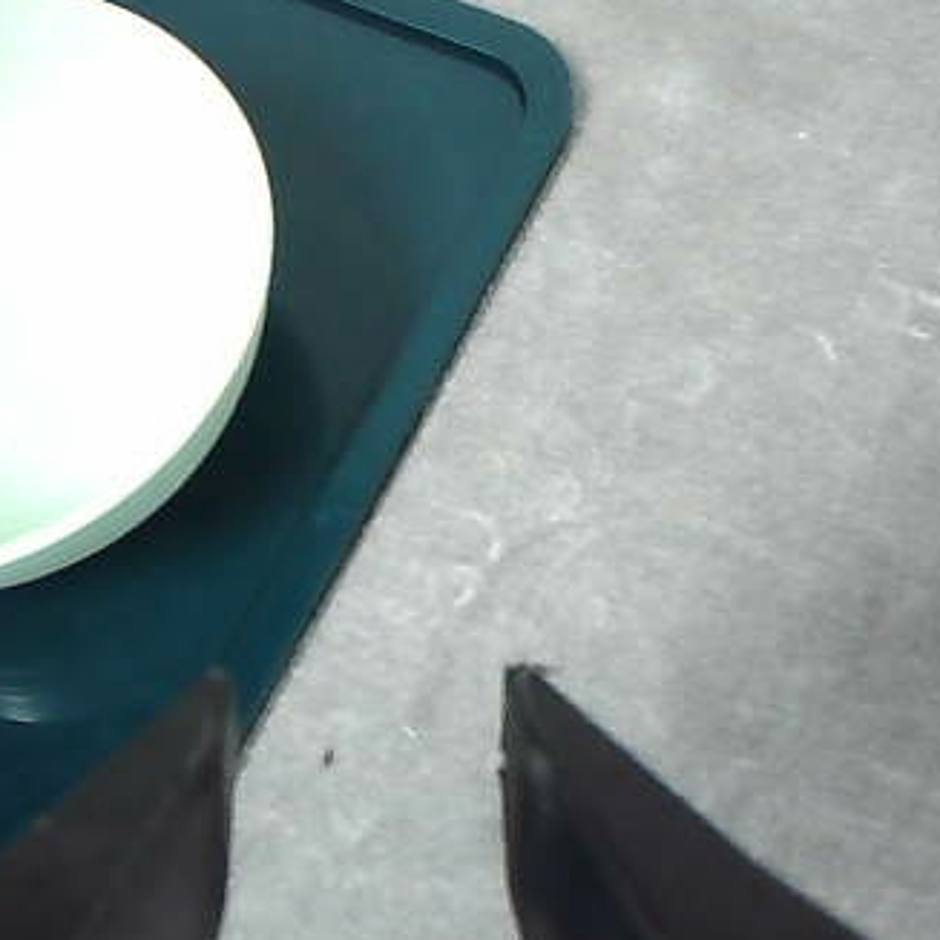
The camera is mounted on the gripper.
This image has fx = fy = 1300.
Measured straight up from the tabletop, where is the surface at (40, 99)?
39 mm
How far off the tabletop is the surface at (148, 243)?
18 mm
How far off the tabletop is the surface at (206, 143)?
51 mm
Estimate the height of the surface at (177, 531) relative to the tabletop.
0 mm
